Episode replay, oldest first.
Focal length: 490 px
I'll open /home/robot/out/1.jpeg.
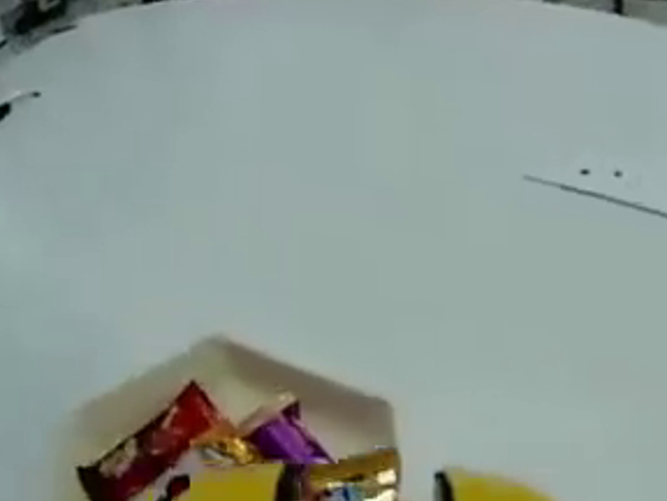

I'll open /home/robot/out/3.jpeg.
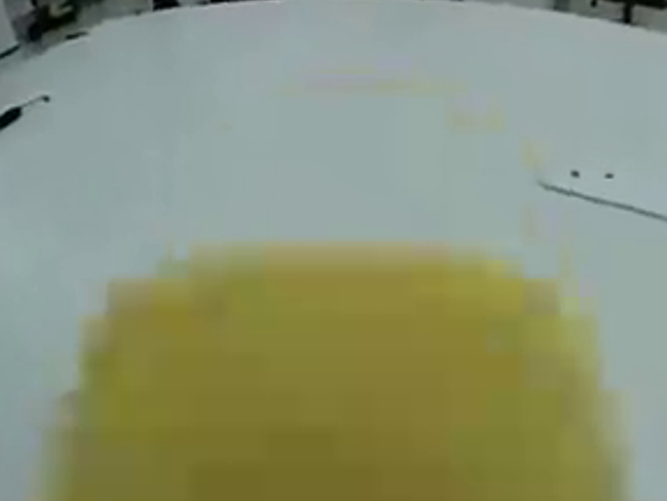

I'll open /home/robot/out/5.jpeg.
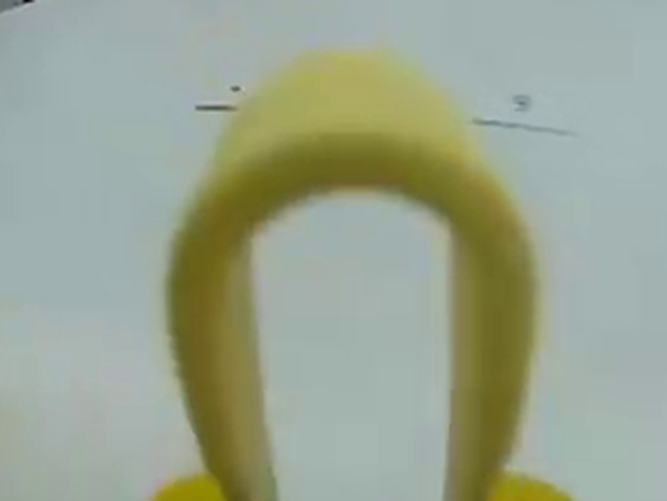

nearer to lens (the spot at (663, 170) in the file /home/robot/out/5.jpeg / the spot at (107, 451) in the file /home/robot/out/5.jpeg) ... spot at (107, 451) in the file /home/robot/out/5.jpeg
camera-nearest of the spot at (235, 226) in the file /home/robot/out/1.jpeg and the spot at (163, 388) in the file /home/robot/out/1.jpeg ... spot at (163, 388) in the file /home/robot/out/1.jpeg
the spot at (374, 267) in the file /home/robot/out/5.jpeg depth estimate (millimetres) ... 242
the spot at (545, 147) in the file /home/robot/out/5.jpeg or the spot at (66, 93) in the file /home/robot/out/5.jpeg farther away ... spot at (66, 93) in the file /home/robot/out/5.jpeg
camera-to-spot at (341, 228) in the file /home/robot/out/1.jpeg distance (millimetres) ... 390
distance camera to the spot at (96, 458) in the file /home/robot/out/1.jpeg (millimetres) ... 248
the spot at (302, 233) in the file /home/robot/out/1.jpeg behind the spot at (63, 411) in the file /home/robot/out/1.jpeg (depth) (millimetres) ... 100
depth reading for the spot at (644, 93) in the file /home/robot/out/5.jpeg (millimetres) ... 339
